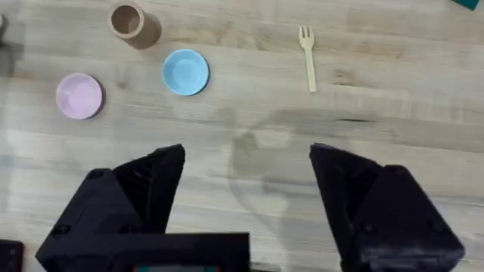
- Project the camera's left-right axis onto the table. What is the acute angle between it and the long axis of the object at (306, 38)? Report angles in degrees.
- 88 deg
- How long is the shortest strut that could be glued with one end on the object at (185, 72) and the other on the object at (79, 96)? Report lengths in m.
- 0.106 metres
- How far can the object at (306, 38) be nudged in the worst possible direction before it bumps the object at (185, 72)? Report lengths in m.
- 0.161 metres
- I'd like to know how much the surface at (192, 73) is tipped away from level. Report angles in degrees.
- 6 deg
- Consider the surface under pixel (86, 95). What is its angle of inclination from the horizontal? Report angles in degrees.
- 2 deg
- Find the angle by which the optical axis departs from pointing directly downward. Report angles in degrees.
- 3 deg
